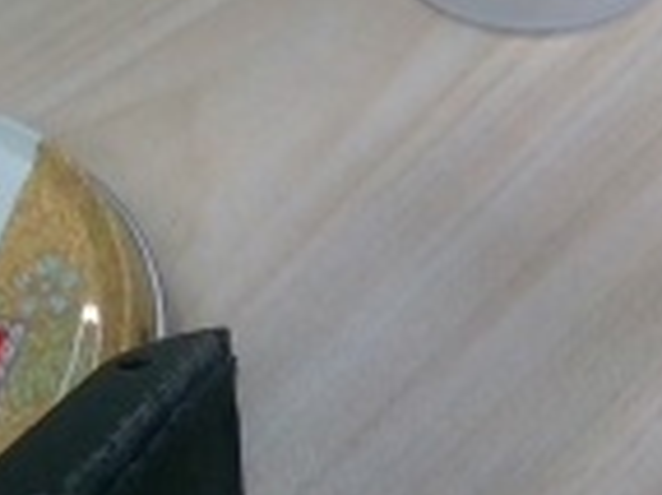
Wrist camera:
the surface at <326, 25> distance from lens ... 17.5cm.
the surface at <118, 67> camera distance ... 17.7cm.
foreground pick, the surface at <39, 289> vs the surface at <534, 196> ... The surface at <39, 289>.
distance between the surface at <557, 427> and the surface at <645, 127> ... 5.2cm.
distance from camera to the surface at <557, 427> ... 13.6cm.
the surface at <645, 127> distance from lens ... 15.6cm.
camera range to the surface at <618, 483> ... 13.2cm.
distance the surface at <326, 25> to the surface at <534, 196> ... 4.8cm.
